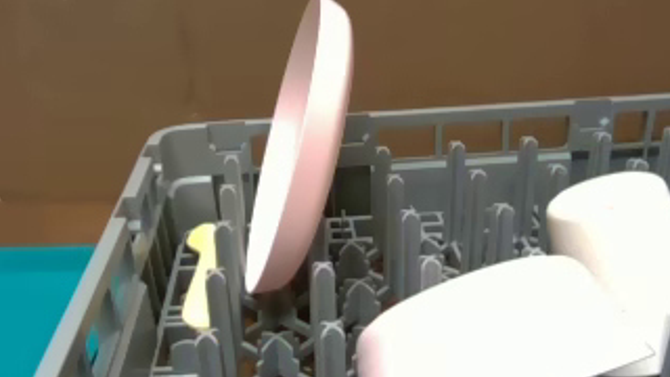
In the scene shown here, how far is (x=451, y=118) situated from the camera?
517mm

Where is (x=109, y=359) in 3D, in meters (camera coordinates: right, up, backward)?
(-0.104, -0.079, -0.308)

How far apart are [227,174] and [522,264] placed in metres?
0.30

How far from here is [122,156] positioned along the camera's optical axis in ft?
2.06

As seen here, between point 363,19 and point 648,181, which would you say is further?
point 363,19

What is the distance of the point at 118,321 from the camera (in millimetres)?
326

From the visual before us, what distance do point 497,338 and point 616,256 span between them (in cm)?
12.1

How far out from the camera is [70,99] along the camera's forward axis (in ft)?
2.00

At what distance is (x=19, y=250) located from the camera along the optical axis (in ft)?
1.68

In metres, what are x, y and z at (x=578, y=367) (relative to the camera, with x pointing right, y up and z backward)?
(0.076, -0.056, -0.214)

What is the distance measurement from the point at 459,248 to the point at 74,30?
0.37 m

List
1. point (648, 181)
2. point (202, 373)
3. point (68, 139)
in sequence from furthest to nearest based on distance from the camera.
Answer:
point (68, 139)
point (648, 181)
point (202, 373)

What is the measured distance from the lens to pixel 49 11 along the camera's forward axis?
57.7cm

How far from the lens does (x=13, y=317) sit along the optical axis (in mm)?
451

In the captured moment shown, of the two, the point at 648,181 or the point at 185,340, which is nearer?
the point at 648,181

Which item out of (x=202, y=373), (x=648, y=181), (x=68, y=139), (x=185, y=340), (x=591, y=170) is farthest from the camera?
(x=68, y=139)

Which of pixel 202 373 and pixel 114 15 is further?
pixel 114 15

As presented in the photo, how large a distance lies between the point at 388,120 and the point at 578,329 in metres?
0.31

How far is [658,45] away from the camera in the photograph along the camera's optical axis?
56.7 cm

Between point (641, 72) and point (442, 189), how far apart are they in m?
0.20

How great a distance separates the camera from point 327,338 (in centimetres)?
27.3

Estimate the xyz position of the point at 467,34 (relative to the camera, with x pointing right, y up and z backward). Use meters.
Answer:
(0.108, 0.126, -0.568)

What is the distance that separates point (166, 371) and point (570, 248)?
0.23 m
